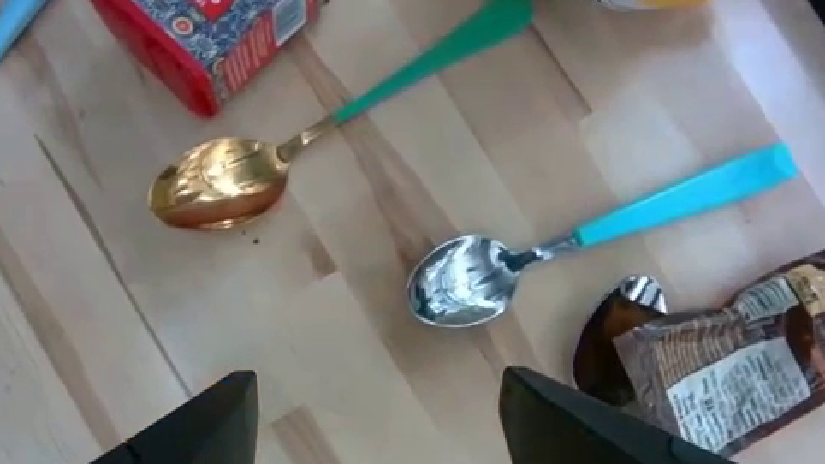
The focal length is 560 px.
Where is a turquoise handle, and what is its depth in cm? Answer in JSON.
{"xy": [764, 168], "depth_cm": 25.5}
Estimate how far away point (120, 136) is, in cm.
25.4
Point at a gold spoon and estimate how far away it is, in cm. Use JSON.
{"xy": [213, 190], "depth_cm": 22.8}
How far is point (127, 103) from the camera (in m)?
0.255
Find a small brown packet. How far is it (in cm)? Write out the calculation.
Pixel: (735, 367)
Edge pixels: (737, 294), (790, 421)
Apparent size = √((790 − 737)² + (421 − 294)²) = 138 px
True size ≈ 6.1 cm
Distance from the camera = focal length × true size ÷ apparent size = 560 × 6.1 ÷ 138 = 24.8 cm
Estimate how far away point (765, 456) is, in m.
0.257
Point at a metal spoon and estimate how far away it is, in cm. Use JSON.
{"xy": [464, 279], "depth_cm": 24.2}
